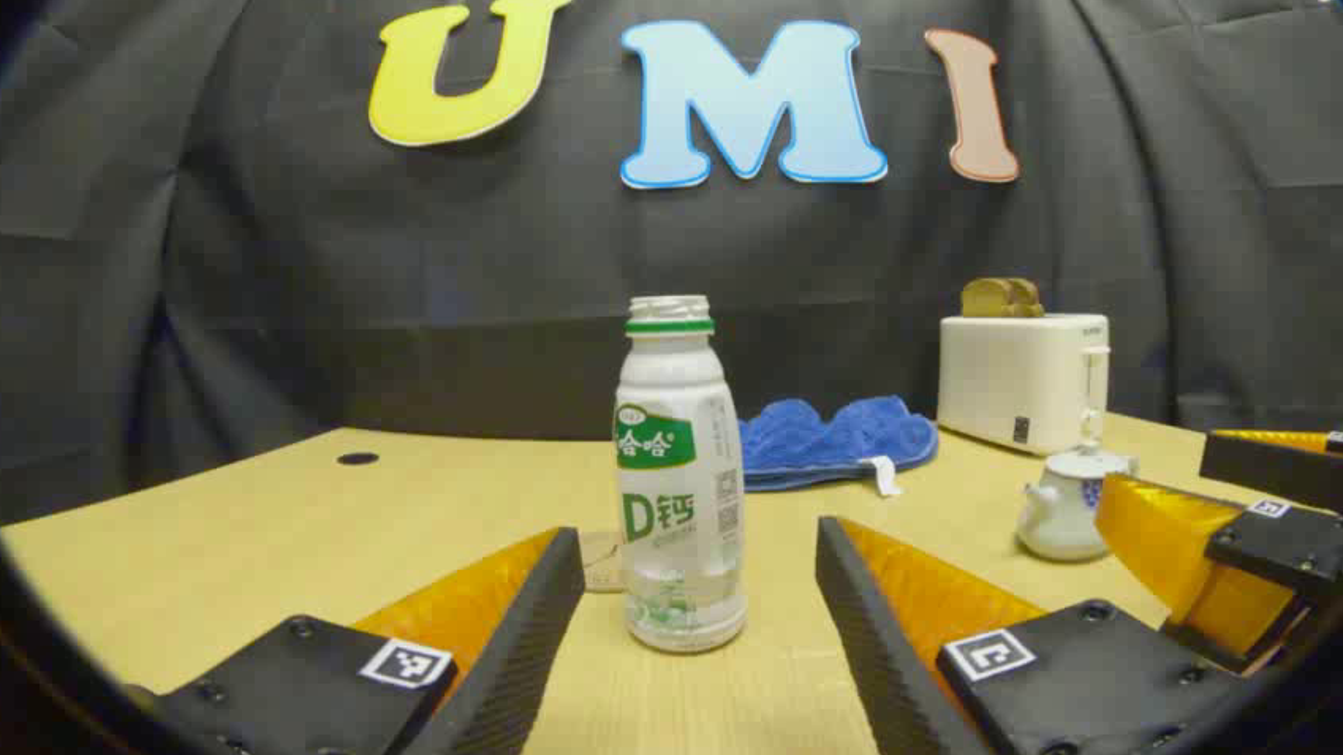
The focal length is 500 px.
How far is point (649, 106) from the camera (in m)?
0.674
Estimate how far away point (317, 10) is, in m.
0.670
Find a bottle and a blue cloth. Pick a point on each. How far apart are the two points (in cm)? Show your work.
Bottle: at (674, 404), depth ≈ 20.7 cm
Blue cloth: at (801, 451), depth ≈ 47.4 cm
Difference across the image ≈ 16.4 cm
Depth difference = 47.4 − 20.7 = 26.7 cm
Distance = √(difference across the image² + depth difference²) = √(16.4² + 26.7²) = 31.3 cm
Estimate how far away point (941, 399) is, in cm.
63.0
